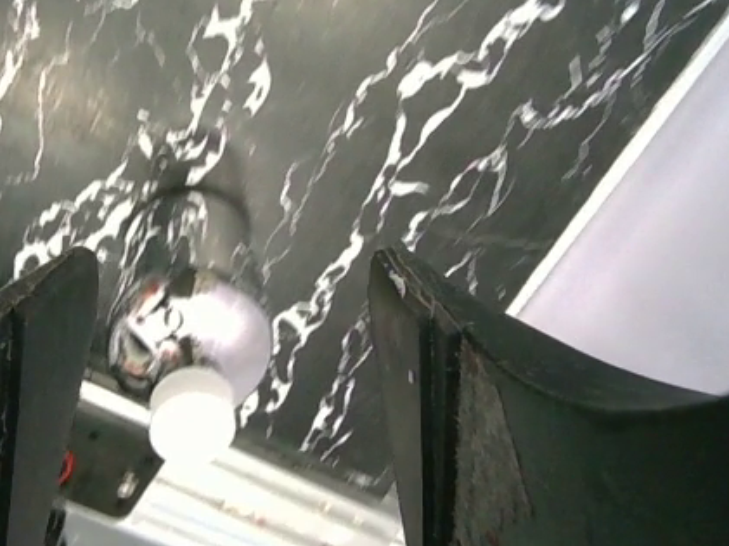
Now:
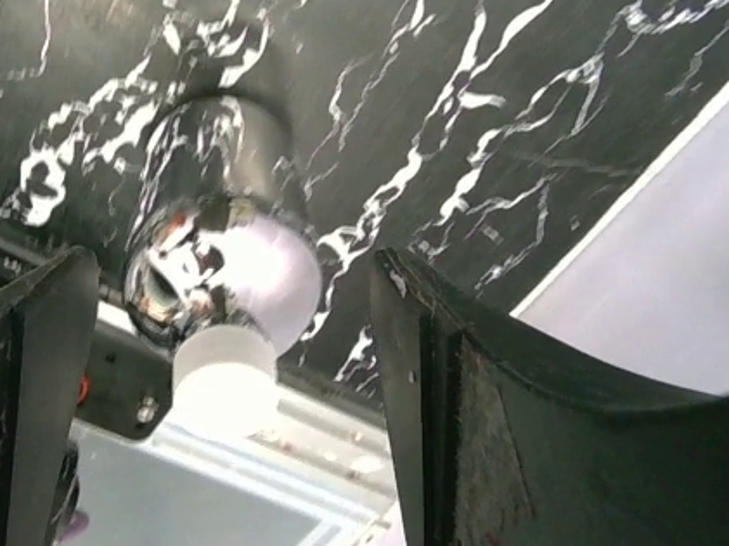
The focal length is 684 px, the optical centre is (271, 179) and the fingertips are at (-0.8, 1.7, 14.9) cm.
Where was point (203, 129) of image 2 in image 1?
[173, 221]
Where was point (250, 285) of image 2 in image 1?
[213, 337]
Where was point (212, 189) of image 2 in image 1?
[180, 265]
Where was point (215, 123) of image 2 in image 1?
[183, 216]
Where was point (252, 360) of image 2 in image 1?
[215, 392]
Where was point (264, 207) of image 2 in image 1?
[223, 277]
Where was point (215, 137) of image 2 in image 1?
[183, 228]
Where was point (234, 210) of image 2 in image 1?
[198, 280]
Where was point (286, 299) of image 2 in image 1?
[244, 351]
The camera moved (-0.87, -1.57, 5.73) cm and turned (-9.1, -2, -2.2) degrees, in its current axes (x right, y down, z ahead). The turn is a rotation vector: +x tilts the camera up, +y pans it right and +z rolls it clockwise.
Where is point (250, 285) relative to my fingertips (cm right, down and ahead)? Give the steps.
Same point in image 1: (213, 337)
Lens distortion: small
With the camera's turn undone = (213, 337) rotated by (9.1, 2, 2.2) degrees = (234, 224)
Parallax in y = 224 - 285 = -61 px
Pixels from centre = 224 - 179 = 45 px
Depth = (focal length * move down - pixels from centre * move ahead) / parallax = (684 * (-1.57) - 45 * 5.73) / (-61) = (-1073.88 - 257.85) / (-61) = -1331.73 / (-61) = 21.8 cm
Right of the camera = (x - centre x) * depth / focal length = (250 - 271) * 21.8 / 684 = -0.7 cm
Down from the camera = (y - centre y) * depth / focal length = (285 - 179) * 21.8 / 684 = 3.4 cm
From the fingertips = (right, down, depth) - fingertips = (-0.7, 3.4, 21.8) - (-0.8, 1.7, 14.9) = (0.1, 1.7, 6.9) cm
Between the fingers? no
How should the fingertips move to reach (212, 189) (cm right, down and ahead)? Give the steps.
Same point in image 1: (180, 265)
Lens distortion: small
With the camera's turn undone = (180, 265) rotated by (9.1, 2, 2.2) degrees = (204, 153)
Parallax in y = 153 - 189 = -36 px
Pixels from centre = 153 - 179 = -26 px
Depth = (focal length * move down - pixels from centre * move ahead) / parallax = (684 * (-1.57) - (-26) * 5.73) / (-36) = (-1073.88 - (-148.98)) / (-36) = -924.9 / (-36) = 25.7 cm
Right of the camera = (x - centre x) * depth / focal length = (212 - 271) * 25.7 / 684 = -2.2 cm
Down from the camera = (y - centre y) * depth / focal length = (189 - 179) * 25.7 / 684 = 0.4 cm
From the fingertips = (right, down, depth) - fingertips = (-2.2, 0.4, 25.7) - (-0.8, 1.7, 14.9) = (-1.4, -1.3, 10.8) cm
Between the fingers? no
